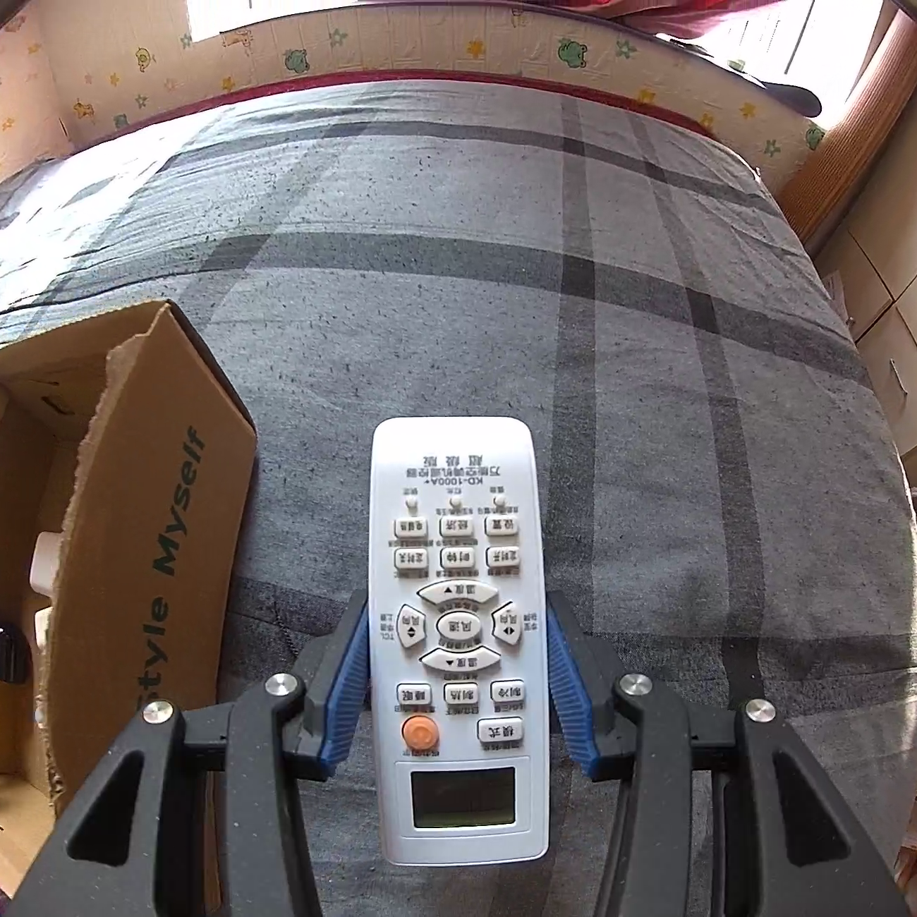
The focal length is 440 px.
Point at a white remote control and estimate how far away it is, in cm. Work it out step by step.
Pixel: (459, 635)
Edges: (370, 643), (545, 638)
Span in pixels = sqrt((545 - 370)^2 + (643 - 638)^2) = 175 px
Real span ≈ 4.1 cm
Distance = focal length * real span / span in pixels = 440 * 4.1 / 175 = 10.3 cm
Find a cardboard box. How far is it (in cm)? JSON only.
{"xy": [144, 565], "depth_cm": 13.4}
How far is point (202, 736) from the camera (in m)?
0.06
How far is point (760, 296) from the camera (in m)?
0.33
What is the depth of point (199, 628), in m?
0.17
